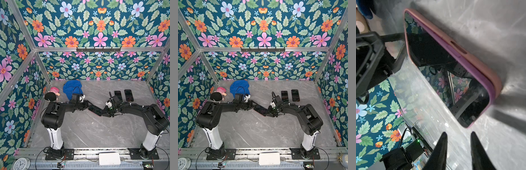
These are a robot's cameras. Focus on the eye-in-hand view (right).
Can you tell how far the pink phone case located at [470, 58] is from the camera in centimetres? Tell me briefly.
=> It's about 8 cm away.
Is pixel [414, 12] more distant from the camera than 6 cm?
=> yes
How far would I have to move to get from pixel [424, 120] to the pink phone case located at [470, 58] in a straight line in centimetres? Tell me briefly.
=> Straight line: 28 cm.
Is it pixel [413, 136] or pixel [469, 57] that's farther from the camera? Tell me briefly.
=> That would be pixel [413, 136].
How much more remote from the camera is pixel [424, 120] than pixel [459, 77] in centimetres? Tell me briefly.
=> Approximately 23 cm.
